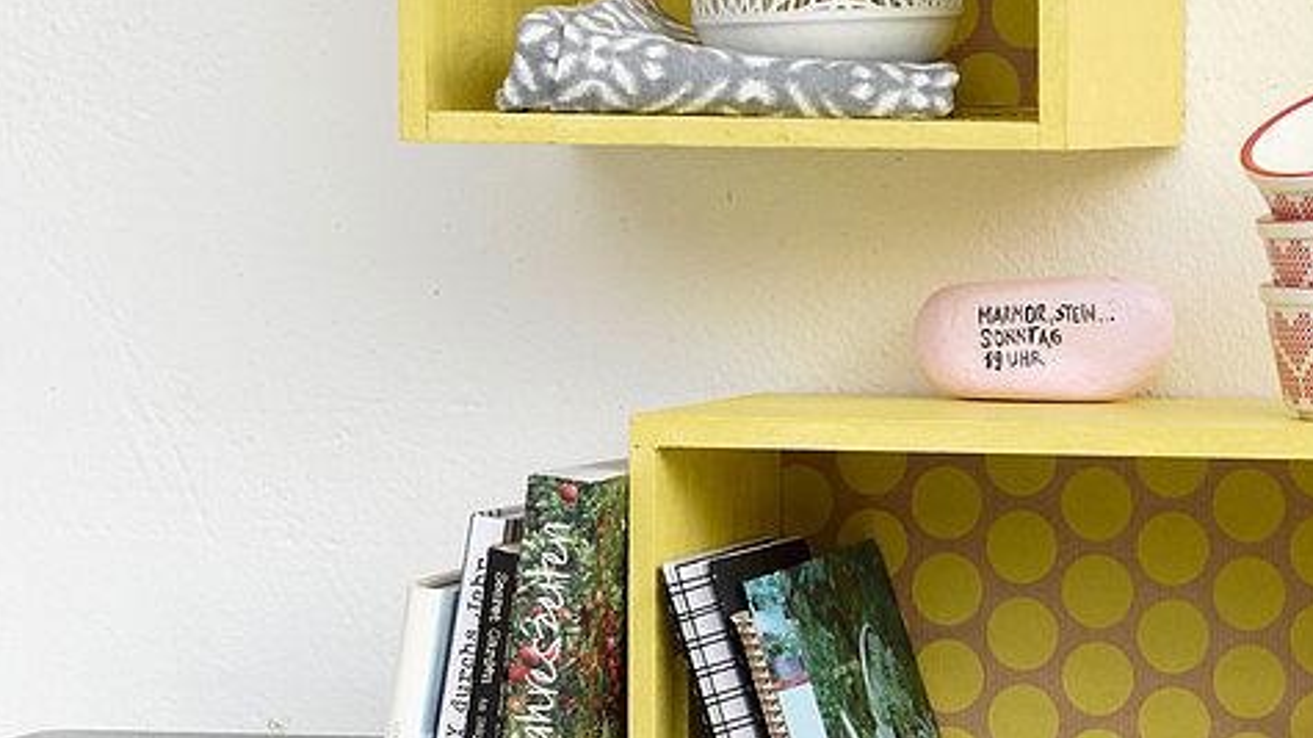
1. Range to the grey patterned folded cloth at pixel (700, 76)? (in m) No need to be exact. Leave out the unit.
2.0
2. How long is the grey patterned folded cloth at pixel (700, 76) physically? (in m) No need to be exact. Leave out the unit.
0.2
